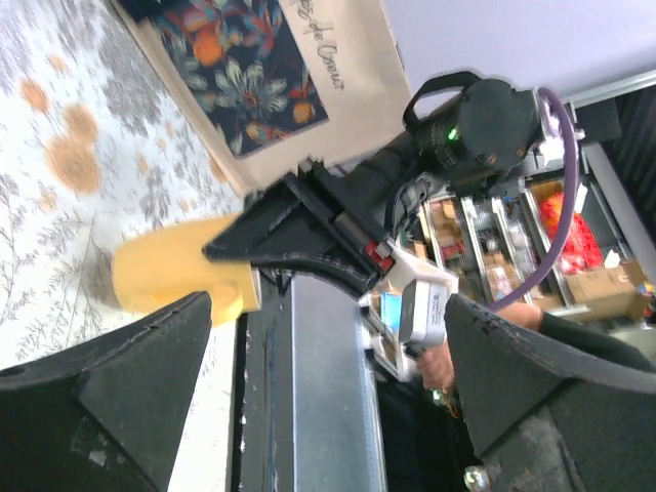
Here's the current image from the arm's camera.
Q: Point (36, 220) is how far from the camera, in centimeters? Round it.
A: Roughly 27 centimeters from the viewpoint.
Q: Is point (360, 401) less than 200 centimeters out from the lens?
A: Yes.
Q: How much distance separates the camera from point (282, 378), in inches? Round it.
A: Roughly 21 inches from the viewpoint.
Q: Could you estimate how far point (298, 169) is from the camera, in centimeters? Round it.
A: Estimated at 28 centimeters.
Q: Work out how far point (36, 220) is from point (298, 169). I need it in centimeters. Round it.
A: Straight line: 19 centimeters.
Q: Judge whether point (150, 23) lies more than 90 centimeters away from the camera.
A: No.
